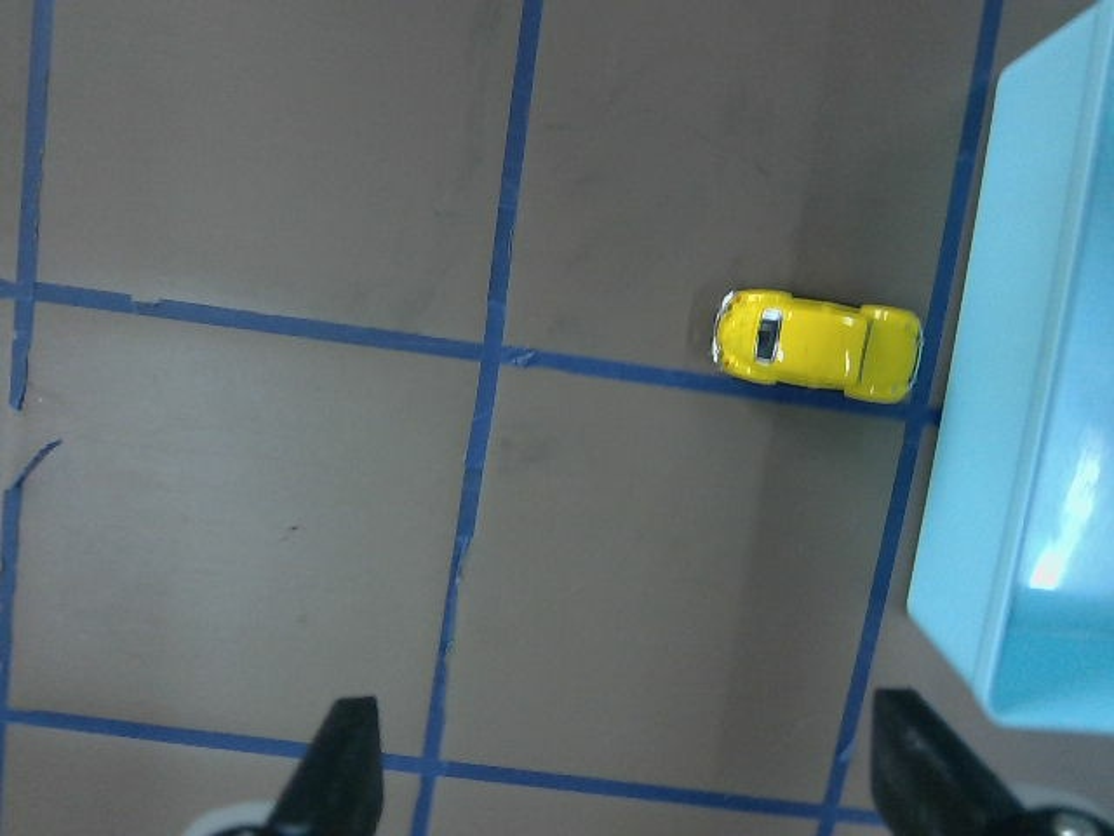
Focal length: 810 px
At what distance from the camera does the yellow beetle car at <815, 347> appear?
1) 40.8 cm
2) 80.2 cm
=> 1
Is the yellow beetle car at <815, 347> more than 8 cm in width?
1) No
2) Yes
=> 1
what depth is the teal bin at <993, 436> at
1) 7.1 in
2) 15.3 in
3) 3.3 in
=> 2
